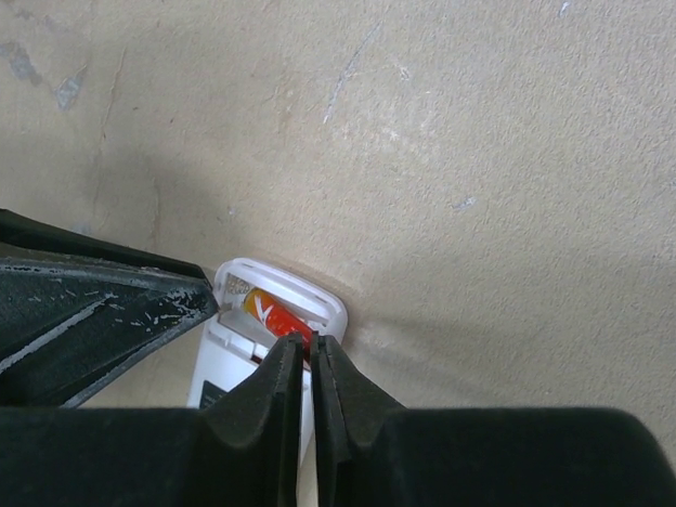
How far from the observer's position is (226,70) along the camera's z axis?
178 mm

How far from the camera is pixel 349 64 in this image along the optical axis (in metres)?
0.16

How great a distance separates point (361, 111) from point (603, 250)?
3.36 inches

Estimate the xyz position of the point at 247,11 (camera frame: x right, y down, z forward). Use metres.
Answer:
(-0.033, -0.088, 0.170)

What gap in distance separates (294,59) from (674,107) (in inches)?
4.49

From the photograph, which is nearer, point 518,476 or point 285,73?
point 518,476

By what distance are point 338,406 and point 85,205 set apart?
0.19m

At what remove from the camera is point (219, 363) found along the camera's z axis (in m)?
0.18

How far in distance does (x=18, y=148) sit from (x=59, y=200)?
1.55 inches

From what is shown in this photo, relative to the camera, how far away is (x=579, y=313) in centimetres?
14.2

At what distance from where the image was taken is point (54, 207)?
23.6cm

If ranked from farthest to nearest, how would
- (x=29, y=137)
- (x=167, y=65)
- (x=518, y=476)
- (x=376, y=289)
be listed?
(x=29, y=137), (x=167, y=65), (x=376, y=289), (x=518, y=476)

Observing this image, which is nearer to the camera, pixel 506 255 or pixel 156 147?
pixel 506 255

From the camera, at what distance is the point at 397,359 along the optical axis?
0.17 meters

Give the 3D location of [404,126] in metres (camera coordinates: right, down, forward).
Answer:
(0.021, -0.041, 0.154)

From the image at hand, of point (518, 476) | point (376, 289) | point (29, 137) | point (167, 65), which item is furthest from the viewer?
point (29, 137)

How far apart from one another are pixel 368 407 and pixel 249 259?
0.11m

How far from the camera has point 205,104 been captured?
185 mm

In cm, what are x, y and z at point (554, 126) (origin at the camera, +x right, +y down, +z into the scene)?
(6.1, -3.6, 13.6)

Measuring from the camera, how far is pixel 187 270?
0.17 m

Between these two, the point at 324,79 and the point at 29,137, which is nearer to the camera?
the point at 324,79

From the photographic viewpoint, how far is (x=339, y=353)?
12.3 centimetres

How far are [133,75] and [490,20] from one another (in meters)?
0.14
